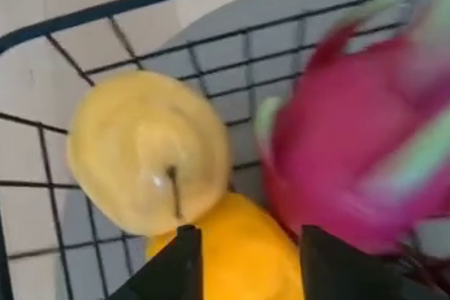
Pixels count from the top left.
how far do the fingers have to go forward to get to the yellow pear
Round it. 7 cm
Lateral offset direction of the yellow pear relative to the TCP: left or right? left
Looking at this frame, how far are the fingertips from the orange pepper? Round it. 8 cm
